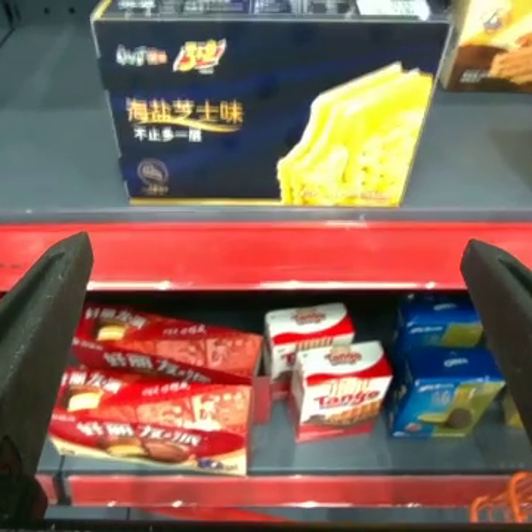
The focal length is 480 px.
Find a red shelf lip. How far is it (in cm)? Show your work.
Location: (194, 256)
Endpoints: (298, 221), (298, 288)
Size in pixels = 288 − 221 = 67 px
Real size ≈ 4.3 cm
Distance = focal length × real size / size in pixels = 480 × 4.3 / 67 = 30.8 cm
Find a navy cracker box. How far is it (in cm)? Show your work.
Location: (269, 90)
Endpoints: (110, 103), (429, 103)
Size in pixels = 429 − 110 = 319 px
Real size ≈ 16.6 cm
Distance = focal length × real size / size in pixels = 480 × 16.6 / 319 = 25.0 cm
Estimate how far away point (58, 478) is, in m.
0.58
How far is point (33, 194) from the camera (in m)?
0.30
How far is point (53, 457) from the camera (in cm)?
59.2
